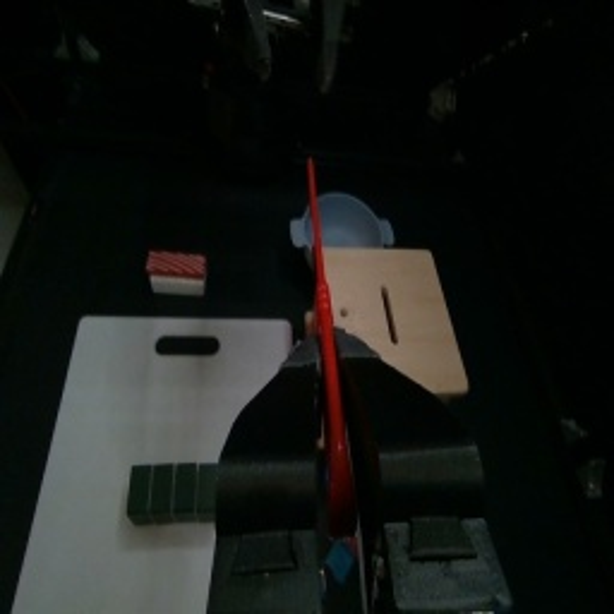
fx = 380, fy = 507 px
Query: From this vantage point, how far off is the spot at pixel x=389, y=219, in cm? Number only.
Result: 64.9
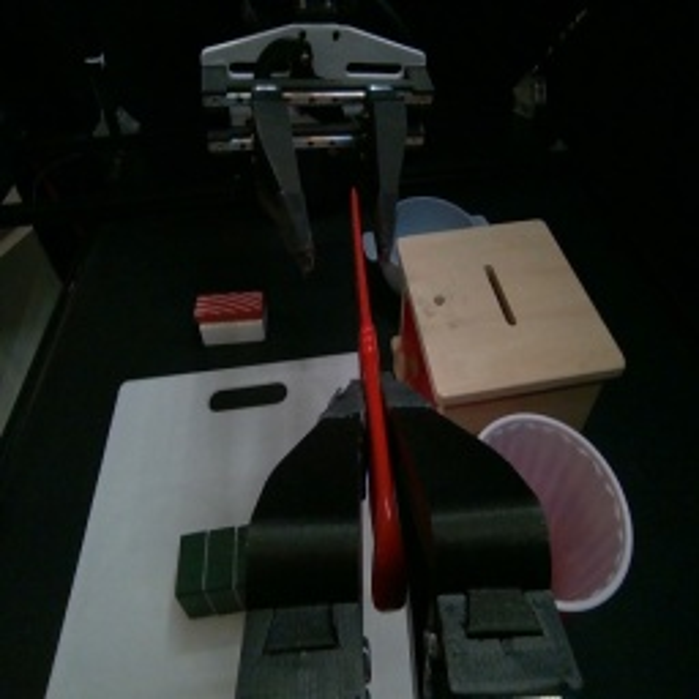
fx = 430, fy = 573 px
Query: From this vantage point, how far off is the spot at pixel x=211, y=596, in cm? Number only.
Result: 30.6
